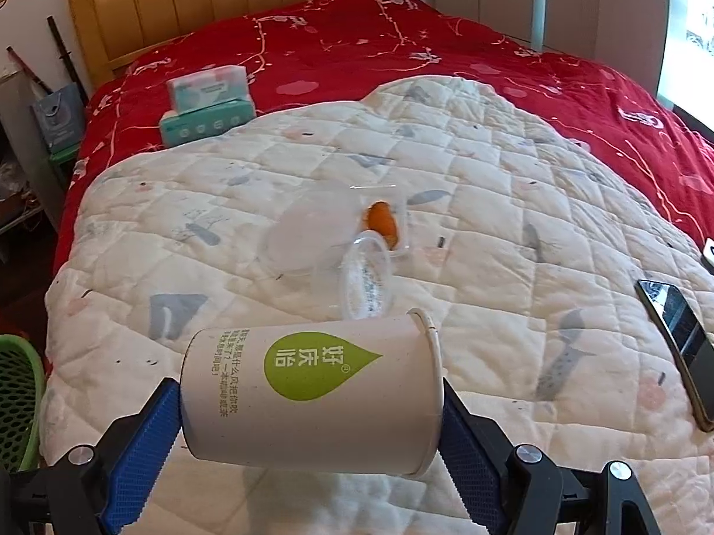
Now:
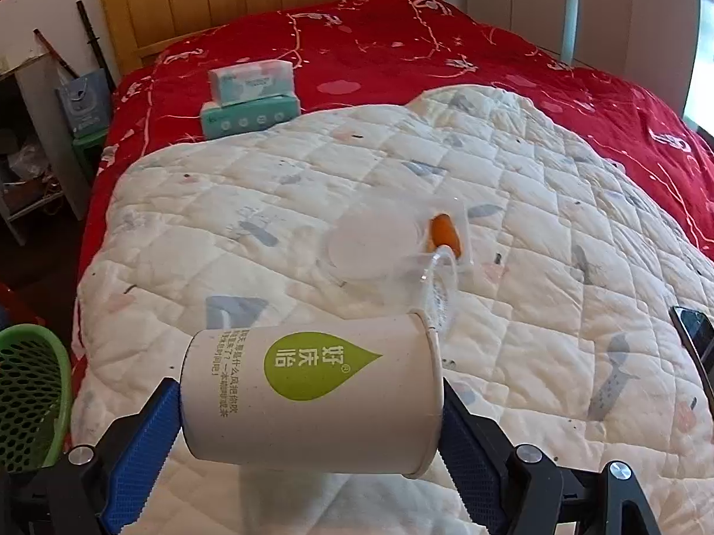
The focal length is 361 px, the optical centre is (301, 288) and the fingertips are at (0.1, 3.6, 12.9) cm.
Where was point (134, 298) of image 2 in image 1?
[90, 301]
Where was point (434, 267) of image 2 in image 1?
[360, 253]
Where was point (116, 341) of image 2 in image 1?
[74, 341]
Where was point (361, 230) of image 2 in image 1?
[300, 224]
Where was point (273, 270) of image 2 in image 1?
[215, 267]
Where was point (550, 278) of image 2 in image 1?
[497, 259]
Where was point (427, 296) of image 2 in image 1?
[350, 281]
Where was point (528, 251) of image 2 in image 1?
[475, 233]
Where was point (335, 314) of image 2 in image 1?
[271, 305]
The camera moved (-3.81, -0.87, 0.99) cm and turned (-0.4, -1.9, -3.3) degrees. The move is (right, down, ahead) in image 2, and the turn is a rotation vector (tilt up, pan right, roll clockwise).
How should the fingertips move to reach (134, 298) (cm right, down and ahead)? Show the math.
In image 1: (90, 301)
Lens distortion: too large to triangulate
Depth ≈ 26.3 cm
Right of the camera ≈ -13.2 cm
Down from the camera ≈ 0.8 cm
Offset = (right, down, depth) − fingertips = (-13.2, 0.8, 26.3) − (0.1, 3.6, 12.9) = (-13.3, -2.8, 13.4) cm
Between the fingers? no
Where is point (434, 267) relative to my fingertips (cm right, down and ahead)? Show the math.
In image 1: (360, 253)
Lens distortion: too large to triangulate
Depth ≈ 21.3 cm
Right of the camera ≈ 8.3 cm
Down from the camera ≈ -1.3 cm
Offset = (right, down, depth) − fingertips = (8.3, -1.3, 21.3) − (0.1, 3.6, 12.9) = (8.2, -4.9, 8.4) cm
Between the fingers? no
